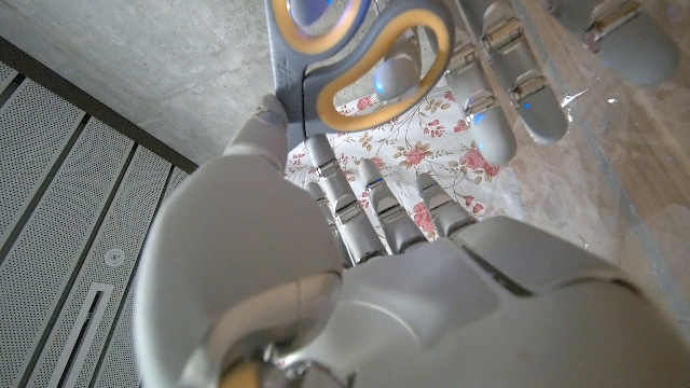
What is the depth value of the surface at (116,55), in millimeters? It's 915 mm away.
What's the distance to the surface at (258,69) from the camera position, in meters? Depth: 0.952 m.
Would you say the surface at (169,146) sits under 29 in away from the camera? Nope
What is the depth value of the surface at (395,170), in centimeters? Approximately 73.8 cm.
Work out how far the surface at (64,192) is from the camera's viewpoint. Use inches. The depth is 38.1 in.
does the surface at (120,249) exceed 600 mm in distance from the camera Yep
